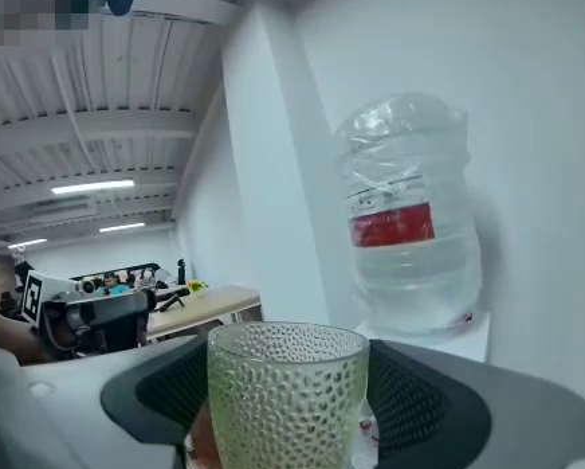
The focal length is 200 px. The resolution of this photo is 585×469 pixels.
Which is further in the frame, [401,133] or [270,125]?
[270,125]

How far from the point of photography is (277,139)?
80.2 cm

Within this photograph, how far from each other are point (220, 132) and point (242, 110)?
1134 mm

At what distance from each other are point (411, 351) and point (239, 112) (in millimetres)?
1290

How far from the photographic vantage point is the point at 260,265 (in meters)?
1.036

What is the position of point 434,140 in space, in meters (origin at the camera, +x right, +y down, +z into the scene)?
(0.221, -0.150, 0.265)

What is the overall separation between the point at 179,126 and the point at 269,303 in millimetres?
2631

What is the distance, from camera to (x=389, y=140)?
300 mm

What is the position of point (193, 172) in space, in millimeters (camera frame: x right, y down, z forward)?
(-1543, -976, 2942)

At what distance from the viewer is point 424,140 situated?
269mm

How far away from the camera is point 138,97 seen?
72.35 inches

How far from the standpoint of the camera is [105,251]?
3967mm

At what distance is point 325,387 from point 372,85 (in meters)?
0.967

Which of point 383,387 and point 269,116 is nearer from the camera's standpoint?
point 383,387

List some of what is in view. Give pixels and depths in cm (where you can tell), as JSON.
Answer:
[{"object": "bottle", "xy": [409, 221], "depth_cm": 29.8}, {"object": "cup", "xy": [285, 434]}]

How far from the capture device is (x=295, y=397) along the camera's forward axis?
0.058 meters

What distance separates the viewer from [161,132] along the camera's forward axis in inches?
87.84

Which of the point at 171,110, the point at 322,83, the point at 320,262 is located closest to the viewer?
the point at 320,262
